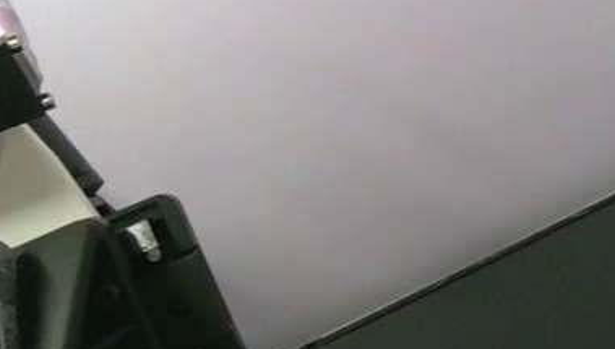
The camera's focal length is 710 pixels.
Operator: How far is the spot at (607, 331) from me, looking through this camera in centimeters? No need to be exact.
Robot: 63 cm
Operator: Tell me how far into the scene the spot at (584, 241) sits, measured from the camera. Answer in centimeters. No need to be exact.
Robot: 76 cm
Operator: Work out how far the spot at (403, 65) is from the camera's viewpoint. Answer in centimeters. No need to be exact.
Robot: 74 cm
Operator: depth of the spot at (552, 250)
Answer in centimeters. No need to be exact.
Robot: 76 cm
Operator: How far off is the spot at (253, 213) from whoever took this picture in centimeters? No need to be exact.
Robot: 76 cm
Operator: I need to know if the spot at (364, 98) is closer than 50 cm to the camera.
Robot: no
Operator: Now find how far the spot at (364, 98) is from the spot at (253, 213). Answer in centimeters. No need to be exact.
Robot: 17 cm
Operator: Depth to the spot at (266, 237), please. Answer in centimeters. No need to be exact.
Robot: 77 cm
